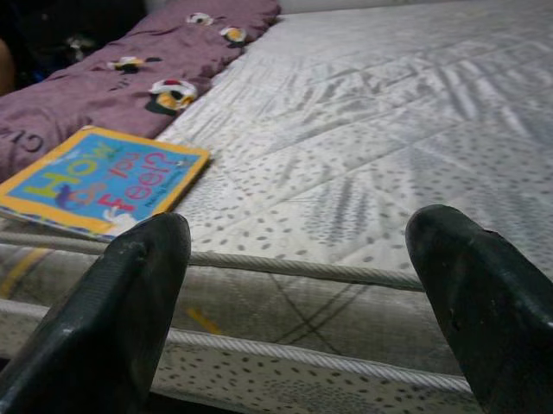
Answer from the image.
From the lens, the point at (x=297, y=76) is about twenty-seven inches away.
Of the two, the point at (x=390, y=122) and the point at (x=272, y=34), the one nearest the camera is the point at (x=390, y=122).
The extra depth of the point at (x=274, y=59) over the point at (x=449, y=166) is eighteen inches.
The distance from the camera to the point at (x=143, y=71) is thirty-one inches.
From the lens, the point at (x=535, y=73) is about twenty-three inches away.
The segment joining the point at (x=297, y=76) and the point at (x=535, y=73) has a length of sixteen inches.
